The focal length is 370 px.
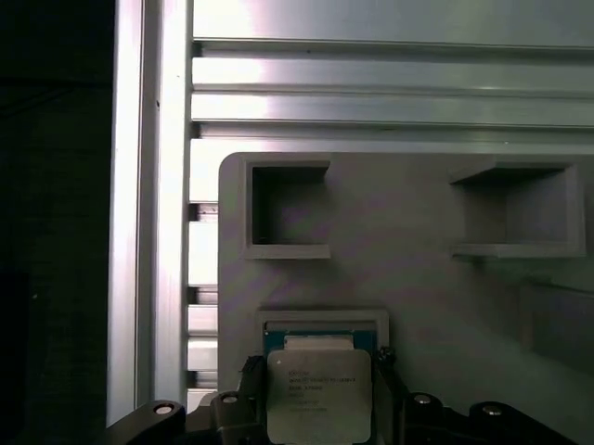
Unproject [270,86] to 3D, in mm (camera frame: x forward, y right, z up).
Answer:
(180, -12, 69)

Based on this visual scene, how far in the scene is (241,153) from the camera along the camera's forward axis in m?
0.171

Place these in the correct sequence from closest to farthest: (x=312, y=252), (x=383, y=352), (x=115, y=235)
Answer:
(x=312, y=252) < (x=383, y=352) < (x=115, y=235)

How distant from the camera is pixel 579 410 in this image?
6.74 inches

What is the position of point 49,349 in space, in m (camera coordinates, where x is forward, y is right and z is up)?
(0.999, -0.676, -0.337)

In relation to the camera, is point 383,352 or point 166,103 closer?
point 383,352

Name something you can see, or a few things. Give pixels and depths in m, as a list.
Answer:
- cpu (320, 394): 0.149 m
- desk (371, 93): 0.181 m

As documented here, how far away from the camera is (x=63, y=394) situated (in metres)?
0.997

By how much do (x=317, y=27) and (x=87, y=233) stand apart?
102.2 centimetres

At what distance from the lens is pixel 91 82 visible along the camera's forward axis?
39.59 inches

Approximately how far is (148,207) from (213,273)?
4.5 centimetres

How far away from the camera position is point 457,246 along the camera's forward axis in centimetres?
16.7

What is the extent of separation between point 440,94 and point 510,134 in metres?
0.040

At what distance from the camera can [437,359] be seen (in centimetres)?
17.1

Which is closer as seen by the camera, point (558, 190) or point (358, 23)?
point (558, 190)

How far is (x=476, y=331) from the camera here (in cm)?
17.1

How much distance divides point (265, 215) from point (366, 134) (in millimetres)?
64

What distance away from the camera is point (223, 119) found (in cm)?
17.9
